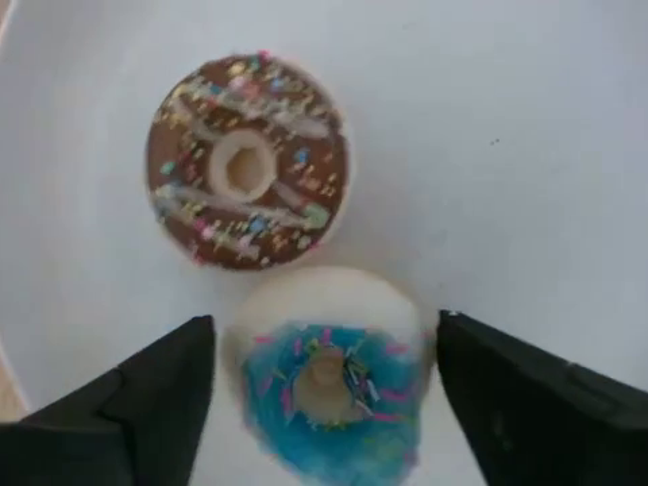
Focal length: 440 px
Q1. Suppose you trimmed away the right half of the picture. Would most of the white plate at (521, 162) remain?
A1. No.

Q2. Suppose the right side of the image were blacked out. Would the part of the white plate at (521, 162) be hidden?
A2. Yes.

